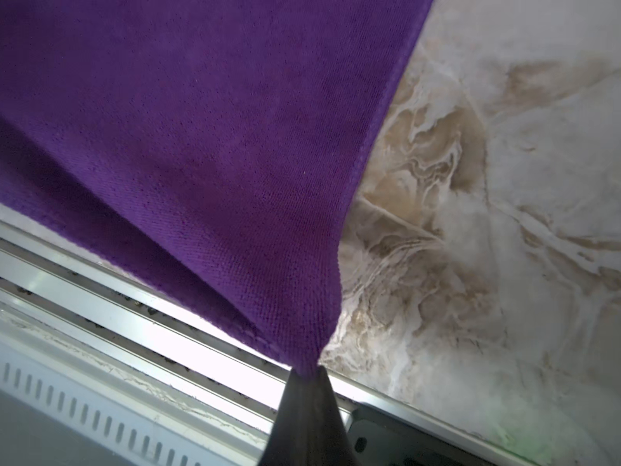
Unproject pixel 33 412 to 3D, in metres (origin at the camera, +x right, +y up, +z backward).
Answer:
(-0.228, -0.138, -0.214)

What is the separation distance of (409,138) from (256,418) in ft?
0.67

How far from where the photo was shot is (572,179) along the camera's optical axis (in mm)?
145

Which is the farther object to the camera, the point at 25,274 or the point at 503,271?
the point at 25,274

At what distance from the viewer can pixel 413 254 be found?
0.16 metres

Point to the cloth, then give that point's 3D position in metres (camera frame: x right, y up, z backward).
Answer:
(184, 141), at (-0.075, 0.051, -0.155)

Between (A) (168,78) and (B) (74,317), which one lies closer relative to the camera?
(A) (168,78)

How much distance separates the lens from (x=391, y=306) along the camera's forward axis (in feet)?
0.54

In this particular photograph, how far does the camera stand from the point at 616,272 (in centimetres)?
14.6

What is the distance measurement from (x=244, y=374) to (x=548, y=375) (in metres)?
0.19

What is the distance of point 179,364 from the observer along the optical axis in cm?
19.5

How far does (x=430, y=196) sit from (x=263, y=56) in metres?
0.12

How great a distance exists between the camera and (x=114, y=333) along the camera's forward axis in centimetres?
20.0

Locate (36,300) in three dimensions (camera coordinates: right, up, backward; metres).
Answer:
(-0.218, -0.050, -0.207)

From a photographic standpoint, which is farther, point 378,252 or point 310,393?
point 378,252

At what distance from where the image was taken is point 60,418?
8.30 inches

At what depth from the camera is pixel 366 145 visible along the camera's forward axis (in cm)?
15.7

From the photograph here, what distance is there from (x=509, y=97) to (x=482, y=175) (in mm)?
42
